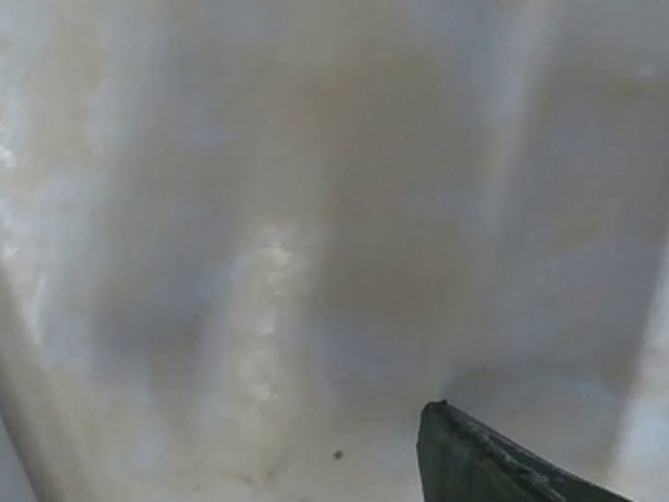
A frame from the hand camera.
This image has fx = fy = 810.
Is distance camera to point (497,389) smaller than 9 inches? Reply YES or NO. YES.
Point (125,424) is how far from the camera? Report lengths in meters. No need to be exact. Its depth is about 0.16 meters.
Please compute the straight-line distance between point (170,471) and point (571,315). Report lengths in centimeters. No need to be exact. Roughly 9 centimeters.
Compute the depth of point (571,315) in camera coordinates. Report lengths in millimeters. Depth: 144 millimeters.
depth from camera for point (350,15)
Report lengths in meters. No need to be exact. 0.13 meters from the camera.
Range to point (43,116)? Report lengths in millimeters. It's about 147 millimeters away.
